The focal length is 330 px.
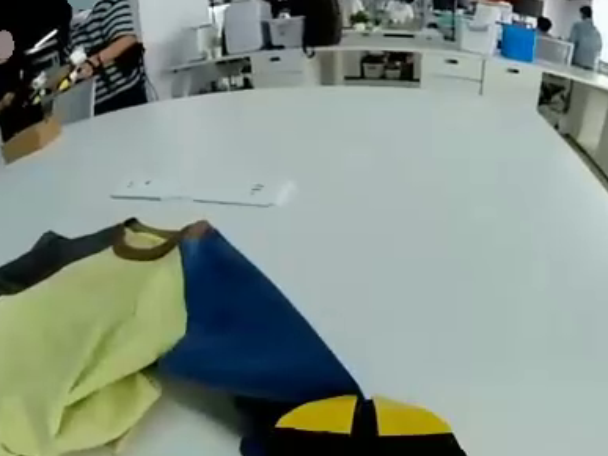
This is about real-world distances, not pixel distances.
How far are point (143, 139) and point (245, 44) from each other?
1875mm

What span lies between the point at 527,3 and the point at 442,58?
337.7 centimetres

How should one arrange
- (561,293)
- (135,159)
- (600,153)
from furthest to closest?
(600,153)
(135,159)
(561,293)

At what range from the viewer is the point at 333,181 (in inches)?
16.23

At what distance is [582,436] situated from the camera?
0.12m

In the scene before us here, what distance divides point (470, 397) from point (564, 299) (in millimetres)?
133

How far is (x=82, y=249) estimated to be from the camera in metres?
0.36

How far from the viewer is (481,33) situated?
157.7 centimetres

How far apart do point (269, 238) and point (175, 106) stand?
788mm

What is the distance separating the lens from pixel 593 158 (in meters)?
1.98

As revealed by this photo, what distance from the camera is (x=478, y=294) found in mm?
241

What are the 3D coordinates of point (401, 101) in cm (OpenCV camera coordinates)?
(21.0, -28.7, 68.9)

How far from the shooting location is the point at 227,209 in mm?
389

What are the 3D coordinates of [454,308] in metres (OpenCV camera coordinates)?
(0.116, 0.063, 0.234)

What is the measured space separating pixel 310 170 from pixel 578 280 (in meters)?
0.35

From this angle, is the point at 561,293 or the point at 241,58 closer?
the point at 561,293

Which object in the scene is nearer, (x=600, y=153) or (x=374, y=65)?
(x=600, y=153)

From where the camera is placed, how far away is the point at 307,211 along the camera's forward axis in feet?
1.20

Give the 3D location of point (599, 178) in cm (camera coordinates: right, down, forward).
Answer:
(224.6, -42.5, 180.9)

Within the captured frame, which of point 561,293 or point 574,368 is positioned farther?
point 561,293

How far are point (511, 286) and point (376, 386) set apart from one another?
0.15m

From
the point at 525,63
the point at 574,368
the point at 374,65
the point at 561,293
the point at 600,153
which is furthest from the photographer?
the point at 374,65

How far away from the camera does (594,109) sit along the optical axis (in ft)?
6.27
